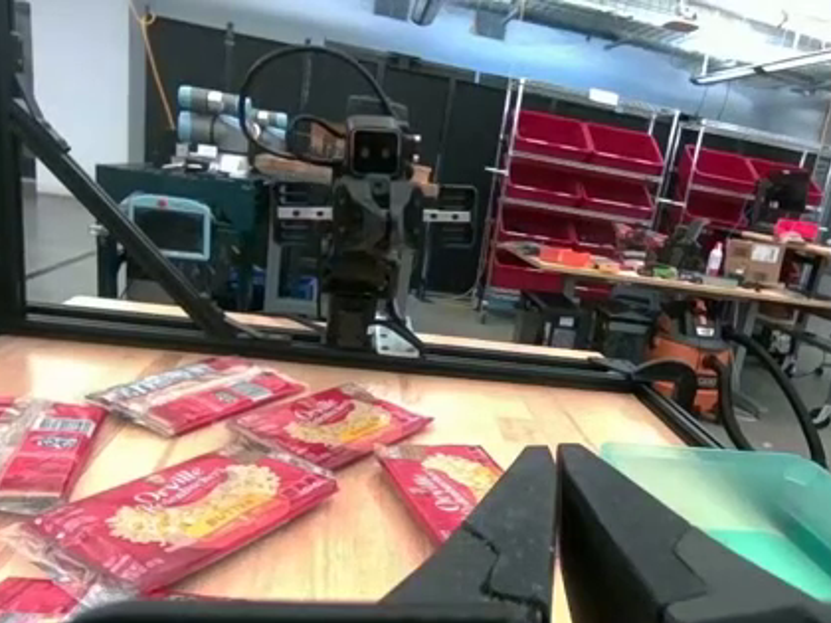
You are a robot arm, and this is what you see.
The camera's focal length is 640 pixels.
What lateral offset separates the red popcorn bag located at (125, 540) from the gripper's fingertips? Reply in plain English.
Compared with the fingertips, the red popcorn bag located at (125, 540) sits off to the side by 21.4 centimetres left.

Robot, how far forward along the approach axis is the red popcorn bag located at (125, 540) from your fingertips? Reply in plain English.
Measured along the approach axis, the fingertips are short of the red popcorn bag located at (125, 540) by 20.1 centimetres.

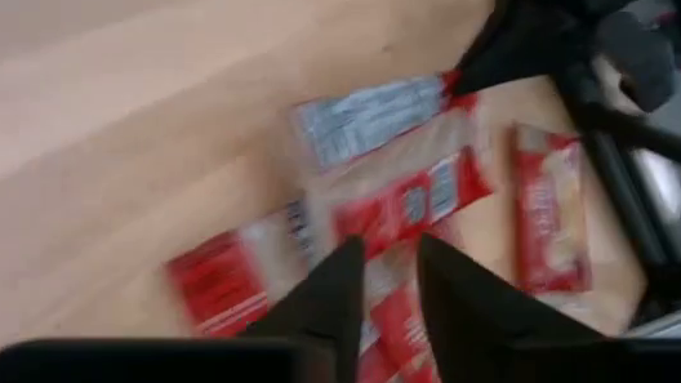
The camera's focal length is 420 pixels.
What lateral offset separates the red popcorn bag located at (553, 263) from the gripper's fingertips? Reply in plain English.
Compared with the fingertips, the red popcorn bag located at (553, 263) sits off to the side by 17.4 centimetres right.

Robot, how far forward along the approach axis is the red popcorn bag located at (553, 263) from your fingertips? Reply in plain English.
Measured along the approach axis, the fingertips are short of the red popcorn bag located at (553, 263) by 23.9 centimetres.

